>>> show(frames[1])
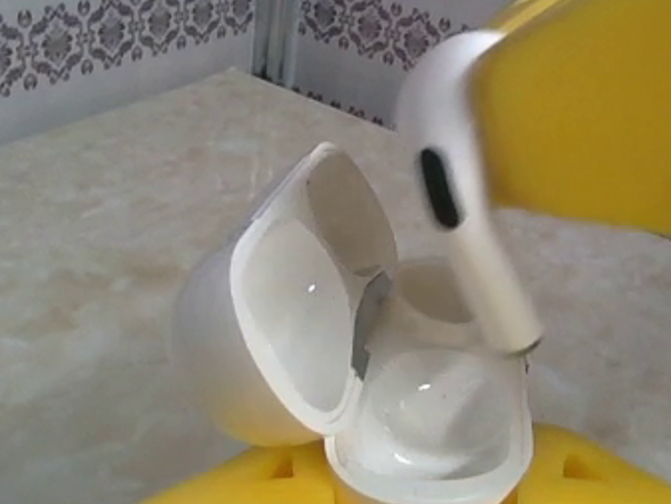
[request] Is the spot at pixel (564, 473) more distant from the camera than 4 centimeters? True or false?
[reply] true
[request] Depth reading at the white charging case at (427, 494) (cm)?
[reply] about 7.4 centimeters
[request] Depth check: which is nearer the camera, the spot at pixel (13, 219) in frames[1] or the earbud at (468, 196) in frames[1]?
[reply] the earbud at (468, 196) in frames[1]
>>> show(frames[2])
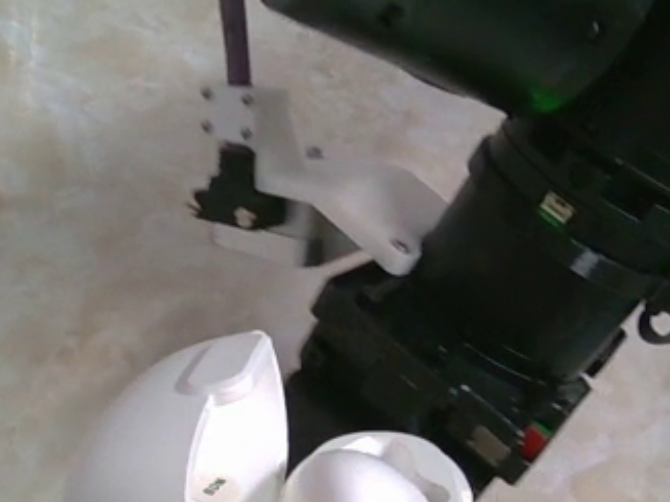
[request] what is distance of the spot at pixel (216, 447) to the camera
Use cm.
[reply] about 7.0 centimeters
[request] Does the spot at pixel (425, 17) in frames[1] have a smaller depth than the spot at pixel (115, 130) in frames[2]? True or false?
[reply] false
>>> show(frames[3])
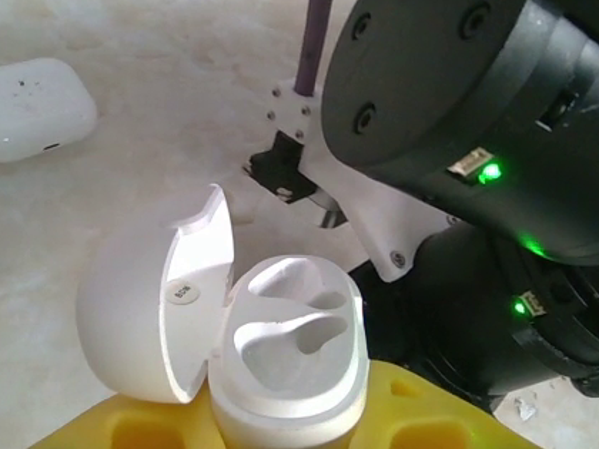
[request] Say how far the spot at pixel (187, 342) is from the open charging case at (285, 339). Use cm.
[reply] about 1.4 centimeters
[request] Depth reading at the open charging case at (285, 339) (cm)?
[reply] about 8.0 centimeters
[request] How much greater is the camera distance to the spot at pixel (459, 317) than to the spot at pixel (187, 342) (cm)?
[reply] about 9.5 centimeters
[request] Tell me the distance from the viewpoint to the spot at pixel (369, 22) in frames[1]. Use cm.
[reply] about 85.5 centimeters
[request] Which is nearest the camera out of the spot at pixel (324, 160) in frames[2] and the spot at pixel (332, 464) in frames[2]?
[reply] the spot at pixel (332, 464) in frames[2]
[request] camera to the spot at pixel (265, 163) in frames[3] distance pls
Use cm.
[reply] about 21.3 centimeters
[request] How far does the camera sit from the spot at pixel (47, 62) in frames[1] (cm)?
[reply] about 70.2 centimeters
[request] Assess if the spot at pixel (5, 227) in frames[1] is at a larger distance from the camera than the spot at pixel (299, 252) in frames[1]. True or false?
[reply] true
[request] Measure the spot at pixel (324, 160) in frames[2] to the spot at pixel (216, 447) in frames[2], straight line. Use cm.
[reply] about 18.1 centimeters
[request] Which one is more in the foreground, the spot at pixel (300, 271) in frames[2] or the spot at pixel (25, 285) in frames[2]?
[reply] the spot at pixel (25, 285) in frames[2]
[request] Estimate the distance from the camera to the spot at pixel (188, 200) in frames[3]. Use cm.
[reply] about 8.5 centimeters
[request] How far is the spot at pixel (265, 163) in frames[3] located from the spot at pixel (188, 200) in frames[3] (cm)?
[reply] about 12.9 centimeters
